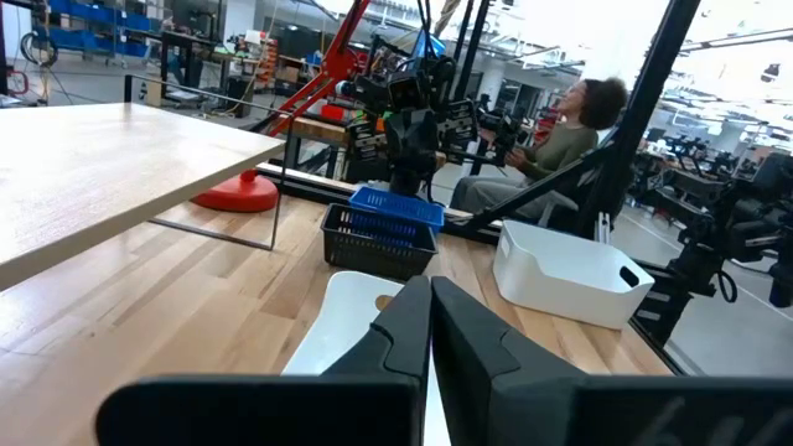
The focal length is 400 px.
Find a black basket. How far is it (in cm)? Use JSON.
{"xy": [378, 243], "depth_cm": 53.2}
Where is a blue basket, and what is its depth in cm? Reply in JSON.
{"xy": [425, 214], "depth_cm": 68.6}
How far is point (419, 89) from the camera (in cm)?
64.9
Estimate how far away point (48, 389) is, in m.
0.27
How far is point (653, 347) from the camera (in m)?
0.54
